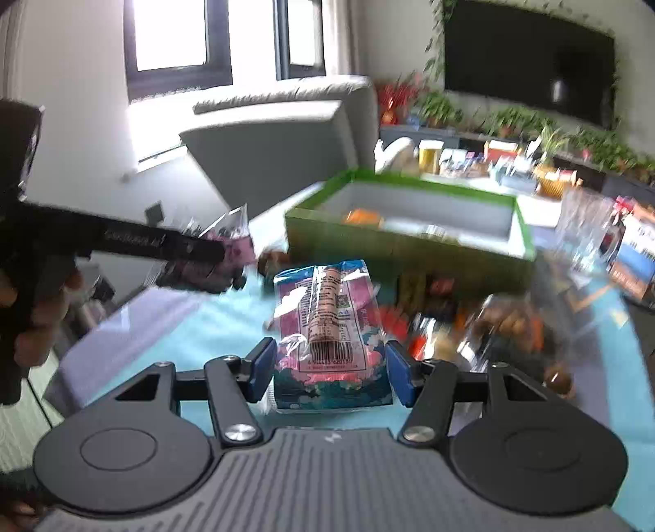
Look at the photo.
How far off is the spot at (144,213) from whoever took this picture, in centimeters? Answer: 107.3
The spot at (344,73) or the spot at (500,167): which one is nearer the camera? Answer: spot at (500,167)
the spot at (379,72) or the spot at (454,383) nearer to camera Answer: spot at (454,383)
